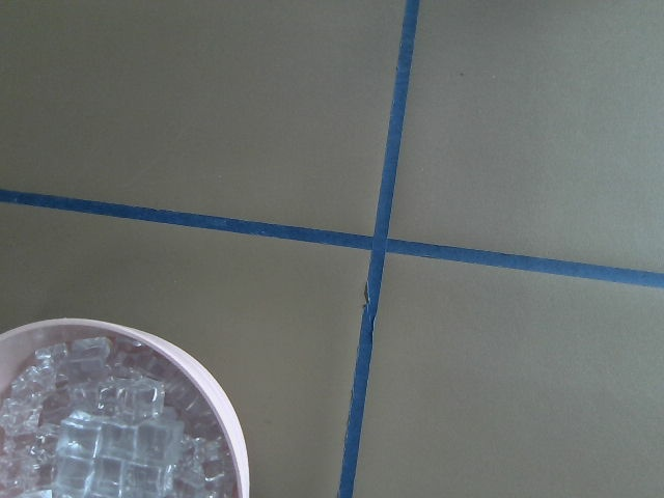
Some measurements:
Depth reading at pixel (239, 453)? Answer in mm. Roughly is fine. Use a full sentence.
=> From the lens, pixel (239, 453) is about 267mm away.
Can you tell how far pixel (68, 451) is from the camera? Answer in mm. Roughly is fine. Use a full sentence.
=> The distance between the camera and pixel (68, 451) comes out to 302mm.
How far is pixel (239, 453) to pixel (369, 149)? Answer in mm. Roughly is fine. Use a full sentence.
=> The Euclidean distance from pixel (239, 453) to pixel (369, 149) measures 223mm.
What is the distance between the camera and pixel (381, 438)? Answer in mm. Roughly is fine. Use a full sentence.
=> From where the picture was taken, pixel (381, 438) is about 344mm away.
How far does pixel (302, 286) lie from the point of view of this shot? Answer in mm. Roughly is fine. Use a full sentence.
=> The depth of pixel (302, 286) is 356mm.
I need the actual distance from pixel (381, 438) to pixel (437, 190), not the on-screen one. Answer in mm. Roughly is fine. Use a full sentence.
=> The distance from pixel (381, 438) to pixel (437, 190) is 184mm.
